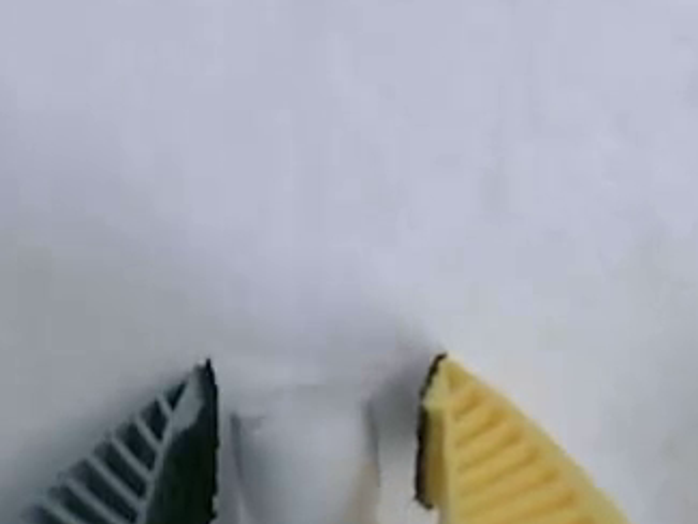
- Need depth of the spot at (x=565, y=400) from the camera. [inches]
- Maybe 5.0 inches.
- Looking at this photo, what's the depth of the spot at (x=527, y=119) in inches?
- Approximately 4.8 inches.
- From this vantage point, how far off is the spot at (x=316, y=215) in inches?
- Somewhere near 4.8 inches.
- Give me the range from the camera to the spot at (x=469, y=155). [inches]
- The depth is 4.8 inches.
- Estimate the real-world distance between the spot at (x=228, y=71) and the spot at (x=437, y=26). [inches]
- Best guess: 1.0 inches.
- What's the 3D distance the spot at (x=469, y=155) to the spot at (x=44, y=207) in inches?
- Just about 2.1 inches.
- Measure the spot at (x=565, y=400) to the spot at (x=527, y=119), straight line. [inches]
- 1.4 inches or so.
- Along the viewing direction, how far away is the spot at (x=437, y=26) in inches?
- Approximately 4.7 inches.
